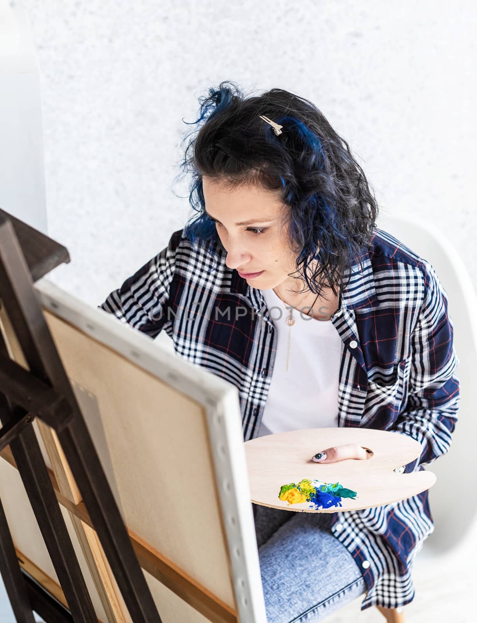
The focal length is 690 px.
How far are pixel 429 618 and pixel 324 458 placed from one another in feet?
2.90

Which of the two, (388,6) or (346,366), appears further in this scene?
(388,6)

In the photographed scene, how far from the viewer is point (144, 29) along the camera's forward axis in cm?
240

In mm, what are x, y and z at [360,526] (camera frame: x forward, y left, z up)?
(1348, -238, -419)

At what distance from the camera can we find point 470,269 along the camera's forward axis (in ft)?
8.64

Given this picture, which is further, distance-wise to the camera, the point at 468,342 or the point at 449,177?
the point at 449,177

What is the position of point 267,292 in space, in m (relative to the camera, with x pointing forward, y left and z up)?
(1.36, -0.06, 0.04)

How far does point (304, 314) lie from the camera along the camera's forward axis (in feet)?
4.45

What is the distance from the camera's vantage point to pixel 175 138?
2529 millimetres

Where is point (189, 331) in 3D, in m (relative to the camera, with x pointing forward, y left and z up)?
(1.44, 0.10, -0.04)

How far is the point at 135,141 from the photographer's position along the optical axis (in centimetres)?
252

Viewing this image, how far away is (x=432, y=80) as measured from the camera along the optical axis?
8.43 feet

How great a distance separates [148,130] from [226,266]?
1346mm

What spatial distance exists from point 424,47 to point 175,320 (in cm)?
168

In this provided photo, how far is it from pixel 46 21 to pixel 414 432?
1.82 meters

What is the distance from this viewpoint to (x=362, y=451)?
4.05 ft

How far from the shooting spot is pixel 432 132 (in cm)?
263

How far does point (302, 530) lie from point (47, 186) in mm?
1656

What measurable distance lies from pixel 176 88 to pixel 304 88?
47cm

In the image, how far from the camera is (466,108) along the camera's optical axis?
2.61 meters

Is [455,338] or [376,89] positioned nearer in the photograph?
[455,338]
